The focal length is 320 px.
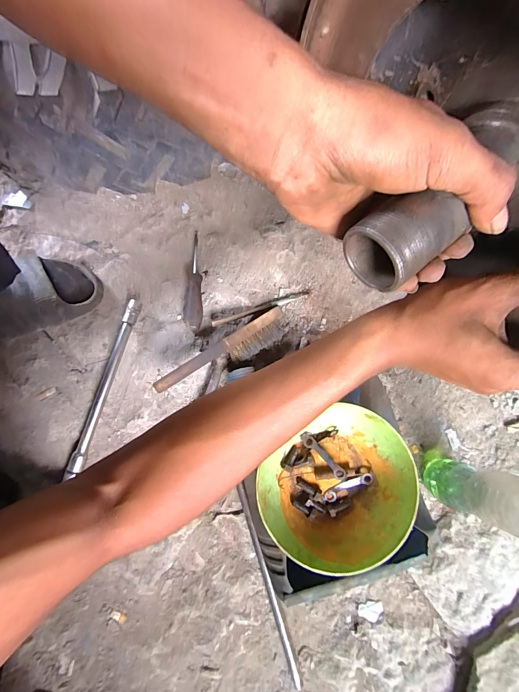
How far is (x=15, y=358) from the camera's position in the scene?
1.667ft

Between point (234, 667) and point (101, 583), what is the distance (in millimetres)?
226

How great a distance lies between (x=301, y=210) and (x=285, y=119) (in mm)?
44

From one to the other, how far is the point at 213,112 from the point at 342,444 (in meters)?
0.417

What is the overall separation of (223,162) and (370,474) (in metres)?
0.609

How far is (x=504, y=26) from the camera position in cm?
15.0

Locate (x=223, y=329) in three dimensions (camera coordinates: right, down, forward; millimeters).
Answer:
(-62, -29, 558)

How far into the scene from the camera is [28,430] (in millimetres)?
509

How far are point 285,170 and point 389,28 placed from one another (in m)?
0.093

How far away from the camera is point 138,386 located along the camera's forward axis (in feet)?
1.736

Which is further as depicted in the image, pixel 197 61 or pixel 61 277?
pixel 61 277

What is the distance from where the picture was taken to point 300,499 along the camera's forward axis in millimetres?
434

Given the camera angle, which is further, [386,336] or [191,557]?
[191,557]

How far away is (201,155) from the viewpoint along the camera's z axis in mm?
503

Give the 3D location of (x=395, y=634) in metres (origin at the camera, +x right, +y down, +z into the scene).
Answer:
(0.195, 0.414, 0.457)

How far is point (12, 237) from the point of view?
57.0 centimetres

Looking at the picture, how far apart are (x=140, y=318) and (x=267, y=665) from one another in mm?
555

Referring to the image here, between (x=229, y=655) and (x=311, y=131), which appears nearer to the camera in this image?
(x=311, y=131)

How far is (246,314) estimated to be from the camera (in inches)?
21.43

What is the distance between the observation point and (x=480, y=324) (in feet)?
0.658

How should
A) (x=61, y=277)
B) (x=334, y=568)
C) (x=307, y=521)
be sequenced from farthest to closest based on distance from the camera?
(x=61, y=277), (x=307, y=521), (x=334, y=568)

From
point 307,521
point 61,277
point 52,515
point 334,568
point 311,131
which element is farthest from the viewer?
point 61,277

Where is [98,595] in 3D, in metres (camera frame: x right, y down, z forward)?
(-0.234, 0.363, 0.464)
